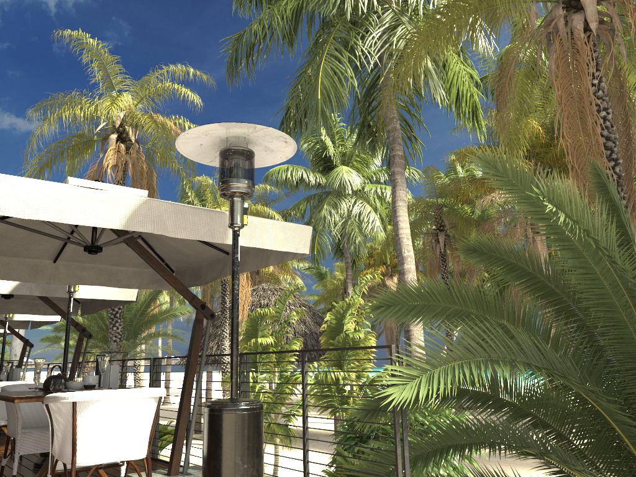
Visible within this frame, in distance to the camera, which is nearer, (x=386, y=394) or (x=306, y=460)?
(x=386, y=394)

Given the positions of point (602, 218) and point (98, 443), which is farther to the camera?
point (602, 218)

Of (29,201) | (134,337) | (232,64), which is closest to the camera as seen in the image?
(29,201)

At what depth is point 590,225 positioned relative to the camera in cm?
337

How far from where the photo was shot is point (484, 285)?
93.2ft

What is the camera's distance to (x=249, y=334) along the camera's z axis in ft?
40.8

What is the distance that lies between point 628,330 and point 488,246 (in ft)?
5.30

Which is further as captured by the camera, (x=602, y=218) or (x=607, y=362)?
(x=607, y=362)

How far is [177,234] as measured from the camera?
3371mm

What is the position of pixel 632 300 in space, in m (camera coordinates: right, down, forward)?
(2.04, 0.47, 3.58)

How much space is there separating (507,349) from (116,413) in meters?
2.34

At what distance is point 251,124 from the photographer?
2928mm

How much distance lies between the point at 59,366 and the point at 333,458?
23.5 ft

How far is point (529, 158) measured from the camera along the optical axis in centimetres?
1782

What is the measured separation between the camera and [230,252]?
16.2 feet

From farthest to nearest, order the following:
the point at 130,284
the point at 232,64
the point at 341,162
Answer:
the point at 341,162 → the point at 232,64 → the point at 130,284

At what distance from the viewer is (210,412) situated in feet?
9.03

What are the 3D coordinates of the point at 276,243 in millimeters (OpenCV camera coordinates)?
(-289, 109, 3801)

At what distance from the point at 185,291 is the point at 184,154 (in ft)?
5.36

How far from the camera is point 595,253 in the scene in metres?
4.28

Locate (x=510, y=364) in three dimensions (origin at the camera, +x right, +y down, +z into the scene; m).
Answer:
(1.17, 0.83, 3.34)

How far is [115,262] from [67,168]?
1656cm

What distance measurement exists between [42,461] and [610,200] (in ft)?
19.1
